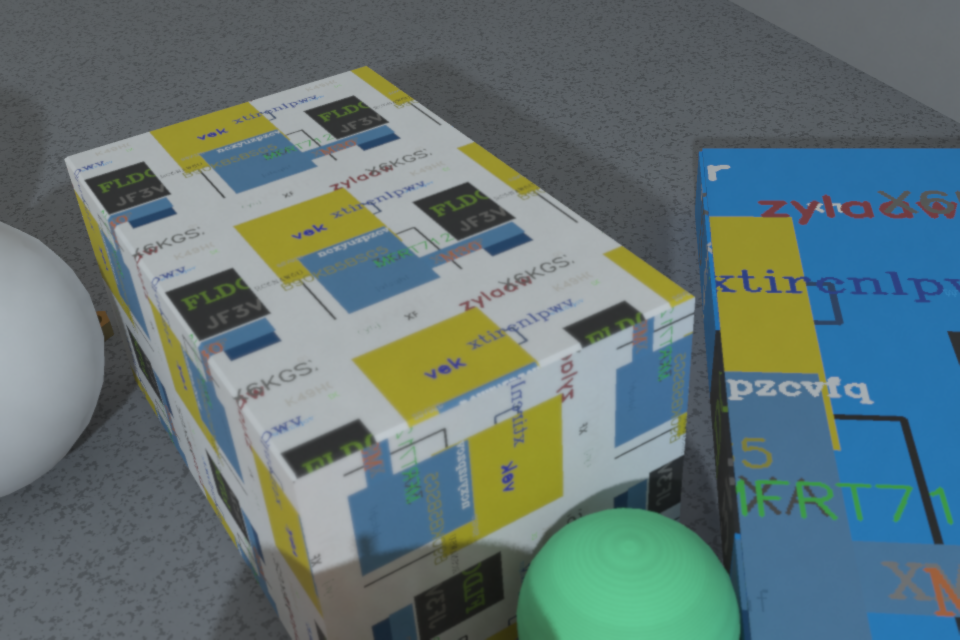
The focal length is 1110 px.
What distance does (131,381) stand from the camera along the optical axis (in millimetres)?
297

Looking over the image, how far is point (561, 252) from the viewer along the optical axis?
0.212 metres

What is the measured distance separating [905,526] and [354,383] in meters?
0.109

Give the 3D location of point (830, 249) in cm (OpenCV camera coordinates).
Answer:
(9.1, -1.8, 28.7)

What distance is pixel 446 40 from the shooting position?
1.533 ft

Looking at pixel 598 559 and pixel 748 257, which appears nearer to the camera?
pixel 598 559

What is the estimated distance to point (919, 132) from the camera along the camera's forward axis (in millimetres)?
380

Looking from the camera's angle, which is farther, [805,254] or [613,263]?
[805,254]

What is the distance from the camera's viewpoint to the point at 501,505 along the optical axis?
7.81 inches

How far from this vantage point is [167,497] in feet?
0.856

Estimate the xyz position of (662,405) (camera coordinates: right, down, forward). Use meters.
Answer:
(0.034, 0.016, 0.210)

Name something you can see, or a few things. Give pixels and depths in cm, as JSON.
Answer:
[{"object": "box", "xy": [384, 353], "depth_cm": 19.0}]

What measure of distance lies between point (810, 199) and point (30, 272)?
0.201 m

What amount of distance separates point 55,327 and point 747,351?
0.506ft

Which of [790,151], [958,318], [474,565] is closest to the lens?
[474,565]

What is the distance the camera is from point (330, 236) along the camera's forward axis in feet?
0.726

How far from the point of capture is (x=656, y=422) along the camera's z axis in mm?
212

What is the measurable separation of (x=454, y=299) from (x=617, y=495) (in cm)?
5.2
